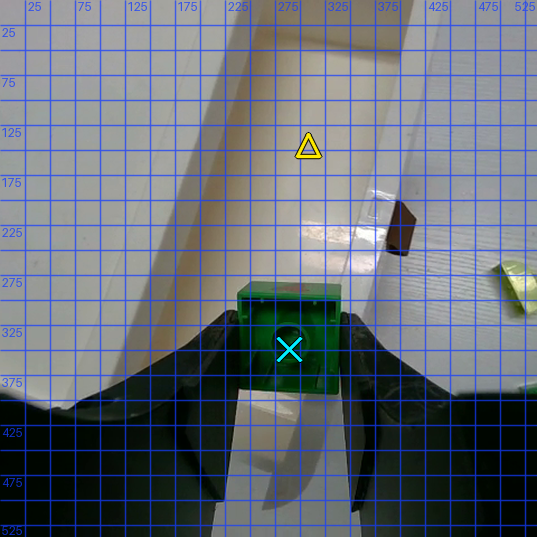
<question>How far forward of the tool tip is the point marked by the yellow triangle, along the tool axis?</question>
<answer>roughly 0.146 meters</answer>
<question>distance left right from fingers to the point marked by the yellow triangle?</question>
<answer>0.005 meters right</answer>
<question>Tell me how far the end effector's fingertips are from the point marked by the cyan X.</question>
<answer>roughly 0.012 meters</answer>
